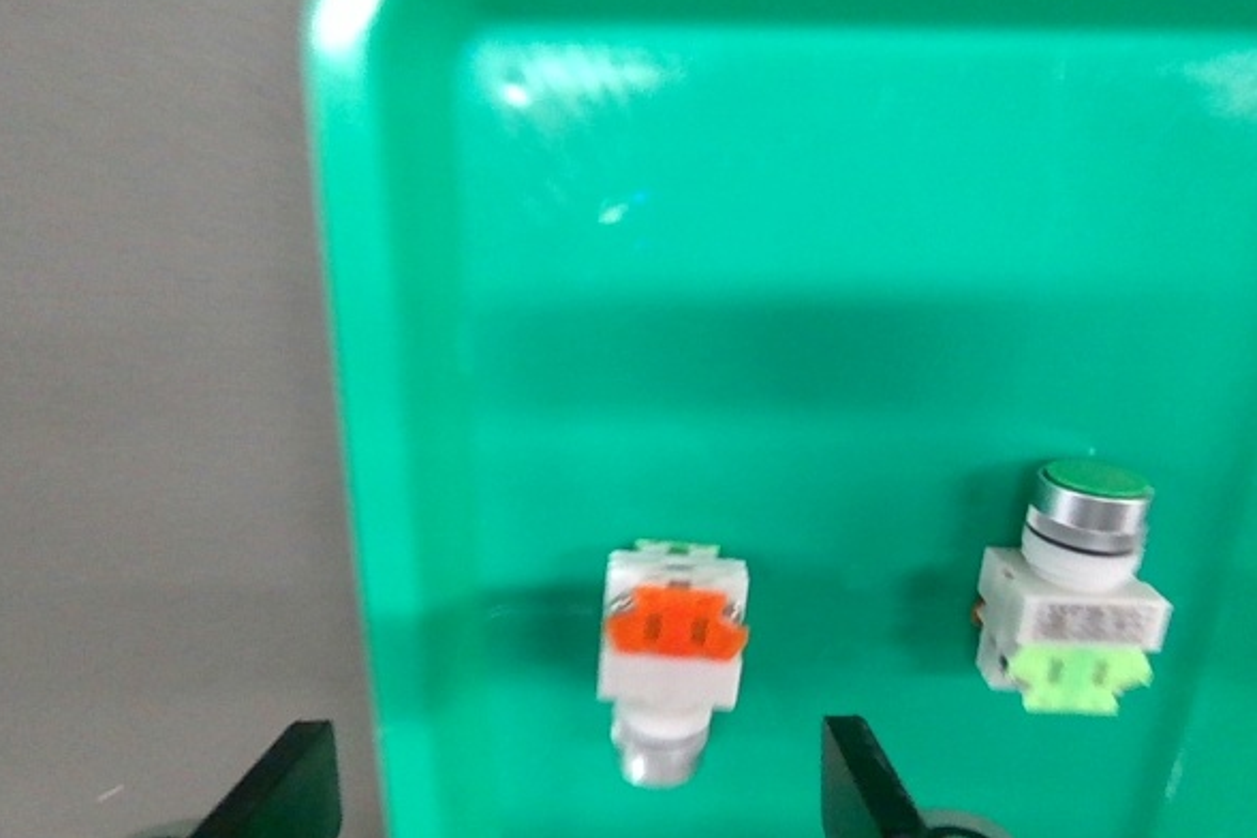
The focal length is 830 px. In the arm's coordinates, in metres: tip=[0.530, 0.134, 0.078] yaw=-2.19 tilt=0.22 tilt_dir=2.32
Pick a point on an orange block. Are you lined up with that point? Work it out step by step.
Orange block: at (672, 648)
Spot straight below the gripper: (603, 639)
Offset right in the picture ≈ 0.018 m
Offset up in the picture ≈ -0.002 m
Picture right, in the arm's axes = (cos(yaw), sin(yaw)) = (cos(-2.19), sin(-2.19)) = (-0.580, -0.814)
Picture up, in the arm's axes = (-sin(yaw), cos(yaw)) = (0.814, -0.580)
Move = offset right × picture right + offset up × picture up = 0.018 × (-0.580, -0.814) + (-0.002) × (0.814, -0.580) = (-0.012, -0.013) m
Target = tip + move = (0.530, 0.134) + (-0.012, -0.013) = (0.518, 0.121) m
Length of the move = √((-0.012)² + (-0.013)²) = 0.018 m
Lined up (within 0.02 m)? 0.018 < 0.02, so yes
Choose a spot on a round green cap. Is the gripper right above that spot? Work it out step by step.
Round green cap: at (1099, 479)
Spot straight below the gripper: (603, 639)
Offset right in the picture ≈ 0.128 m
Offset up in the picture ≈ 0.038 m
Picture right, in the arm's axes = (cos(yaw), sin(yaw)) = (cos(-2.19), sin(-2.19)) = (-0.580, -0.814)
Picture up, in the arm's axes = (-sin(yaw), cos(yaw)) = (0.814, -0.580)
Move = offset right × picture right + offset up × picture up = 0.128 × (-0.580, -0.814) + 0.038 × (0.814, -0.580) = (-0.043, -0.126) m
Target = tip + move = (0.530, 0.134) + (-0.043, -0.126) = (0.487, 0.008) m
Length of the move = √((-0.043)² + (-0.126)²) = 0.133 m
Lined up (within 0.02 m)? 0.133 ≥ 0.02, so no
